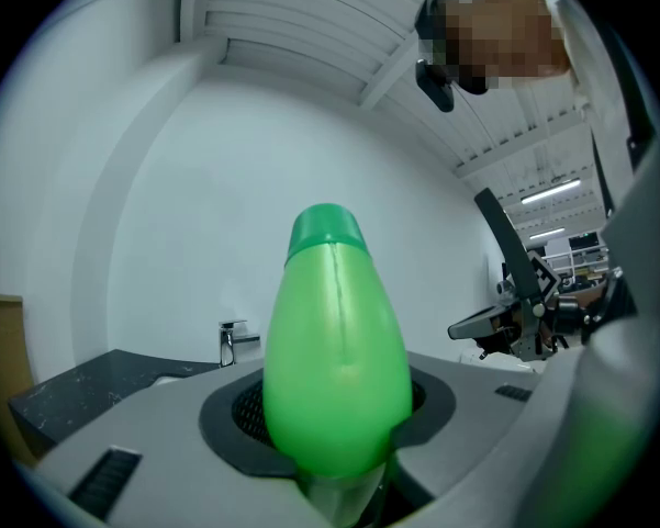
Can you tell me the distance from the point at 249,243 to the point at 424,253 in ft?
3.963

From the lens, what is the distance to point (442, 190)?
1.617 metres

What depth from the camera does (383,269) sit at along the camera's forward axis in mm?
964

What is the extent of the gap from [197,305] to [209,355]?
7.84 inches

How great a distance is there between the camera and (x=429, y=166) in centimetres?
160.4

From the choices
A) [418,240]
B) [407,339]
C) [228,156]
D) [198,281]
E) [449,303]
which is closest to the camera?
[198,281]

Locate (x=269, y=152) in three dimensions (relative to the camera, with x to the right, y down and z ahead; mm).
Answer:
(-318, -598, 755)

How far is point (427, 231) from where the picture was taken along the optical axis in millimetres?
1282

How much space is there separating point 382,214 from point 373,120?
3.489 feet

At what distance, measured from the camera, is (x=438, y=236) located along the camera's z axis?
1.362 m

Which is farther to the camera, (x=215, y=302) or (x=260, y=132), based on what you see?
(x=260, y=132)

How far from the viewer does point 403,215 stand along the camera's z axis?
1.149 m

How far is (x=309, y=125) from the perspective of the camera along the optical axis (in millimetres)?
906

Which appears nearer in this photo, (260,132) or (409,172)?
(260,132)

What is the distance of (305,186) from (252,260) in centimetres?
47.4

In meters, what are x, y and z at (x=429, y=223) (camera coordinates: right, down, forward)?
(0.881, -0.359, 1.323)

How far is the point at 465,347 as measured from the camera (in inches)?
56.46

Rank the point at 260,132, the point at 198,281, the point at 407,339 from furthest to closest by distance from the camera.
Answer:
the point at 407,339 → the point at 260,132 → the point at 198,281

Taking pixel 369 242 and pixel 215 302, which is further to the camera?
pixel 369 242

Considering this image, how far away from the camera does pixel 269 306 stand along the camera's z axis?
25.41 inches

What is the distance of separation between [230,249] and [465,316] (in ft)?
7.013

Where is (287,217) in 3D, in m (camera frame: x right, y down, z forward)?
(-0.199, -0.216, 0.743)

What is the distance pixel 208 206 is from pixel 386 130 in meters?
1.663
